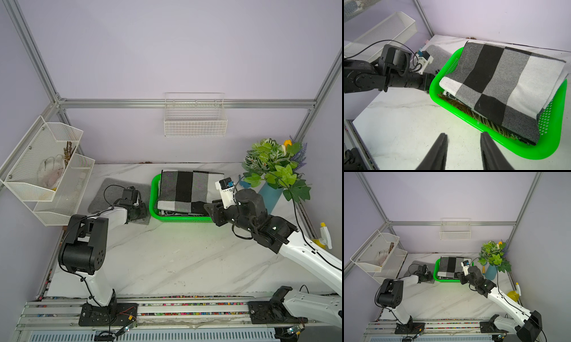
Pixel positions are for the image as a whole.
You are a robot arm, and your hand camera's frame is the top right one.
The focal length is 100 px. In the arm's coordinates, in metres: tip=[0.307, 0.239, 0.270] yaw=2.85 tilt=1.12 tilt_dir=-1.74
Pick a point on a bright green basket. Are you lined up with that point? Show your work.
Bright green basket: at (542, 150)
Going straight down, the gripper lands at: (483, 153)
Error right in the picture ~ 0.127 m
Error up in the picture ~ 0.002 m
Picture right, in the arm's axes = (cos(yaw), sin(yaw)) = (cos(2.85), sin(2.85)) = (-0.958, 0.287)
Picture up, in the arm's axes = (-sin(yaw), cos(yaw)) = (-0.287, -0.958)
Move = error right * picture right + error up * picture up = 0.127 * (-0.958, 0.287) + 0.002 * (-0.287, -0.958) = (-0.122, 0.035) m
Target = tip + move = (0.307, 0.239) + (-0.122, 0.035) = (0.185, 0.274) m
Distance to move = sqrt((-0.122)**2 + 0.035**2) = 0.127 m
Lined up (within 0.02 m)? 0.127 >= 0.02, so no
